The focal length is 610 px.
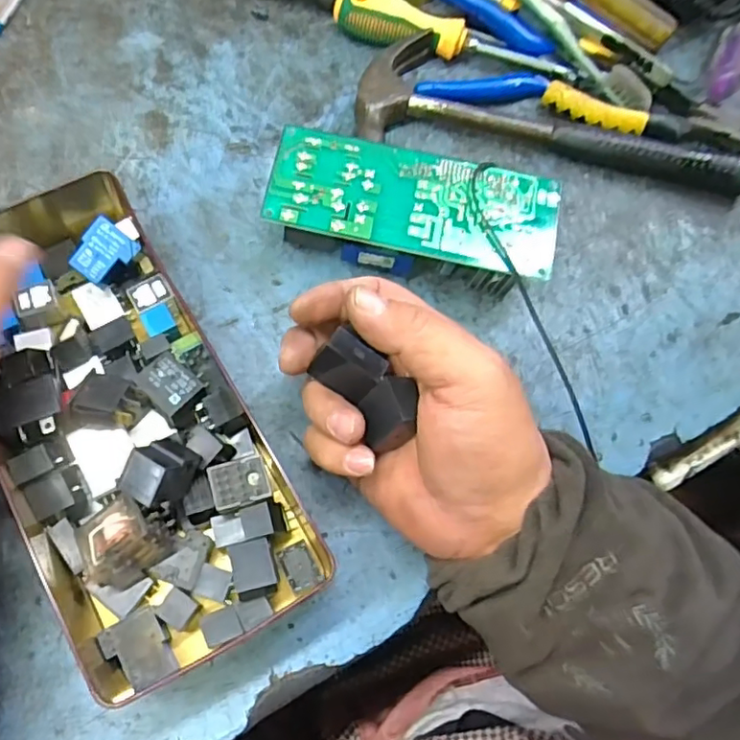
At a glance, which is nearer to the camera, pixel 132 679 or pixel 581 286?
pixel 132 679

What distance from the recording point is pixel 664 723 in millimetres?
266

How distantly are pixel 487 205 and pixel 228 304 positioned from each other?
0.156m

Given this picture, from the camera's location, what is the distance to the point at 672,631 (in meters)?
0.270

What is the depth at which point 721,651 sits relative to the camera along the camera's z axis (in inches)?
10.73

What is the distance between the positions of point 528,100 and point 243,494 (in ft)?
1.082

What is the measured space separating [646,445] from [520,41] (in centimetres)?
27.7

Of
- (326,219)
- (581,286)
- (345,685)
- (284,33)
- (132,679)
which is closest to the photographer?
(132,679)

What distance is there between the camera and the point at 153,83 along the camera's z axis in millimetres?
406

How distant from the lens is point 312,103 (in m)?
0.417

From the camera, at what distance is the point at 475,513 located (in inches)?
10.56

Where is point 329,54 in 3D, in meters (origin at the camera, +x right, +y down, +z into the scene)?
(-0.032, -0.219, 0.436)

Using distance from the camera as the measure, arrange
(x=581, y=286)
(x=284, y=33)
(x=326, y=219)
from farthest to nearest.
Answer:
(x=284, y=33) → (x=581, y=286) → (x=326, y=219)

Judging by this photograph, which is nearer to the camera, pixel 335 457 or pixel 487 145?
pixel 335 457

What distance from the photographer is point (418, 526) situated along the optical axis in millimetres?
283

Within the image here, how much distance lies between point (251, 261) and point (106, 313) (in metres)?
0.092

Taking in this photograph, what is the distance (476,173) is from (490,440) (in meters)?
0.177

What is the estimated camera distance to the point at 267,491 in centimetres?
27.8

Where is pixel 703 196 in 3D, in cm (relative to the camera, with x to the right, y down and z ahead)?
(20.4, -10.7, 43.0)

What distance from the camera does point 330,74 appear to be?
42.9 cm

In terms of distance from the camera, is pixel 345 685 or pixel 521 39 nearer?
pixel 521 39

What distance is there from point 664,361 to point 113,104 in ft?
1.246

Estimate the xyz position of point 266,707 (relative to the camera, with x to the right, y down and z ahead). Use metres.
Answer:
(-0.050, 0.163, 0.280)
